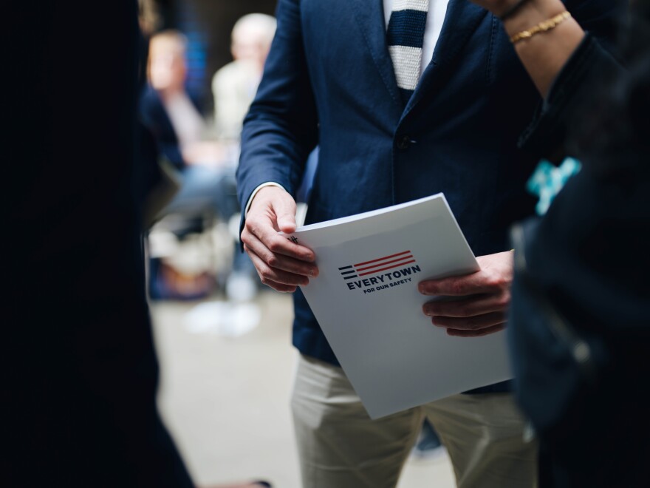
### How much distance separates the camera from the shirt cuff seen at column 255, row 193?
roughly 134 centimeters

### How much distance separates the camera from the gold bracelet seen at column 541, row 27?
roughly 100 centimeters

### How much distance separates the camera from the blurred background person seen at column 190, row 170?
roughly 401 centimeters

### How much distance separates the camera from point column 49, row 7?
roughly 88 centimeters

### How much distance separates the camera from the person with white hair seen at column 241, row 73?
roughly 401 centimeters

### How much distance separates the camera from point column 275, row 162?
roughly 140 centimeters

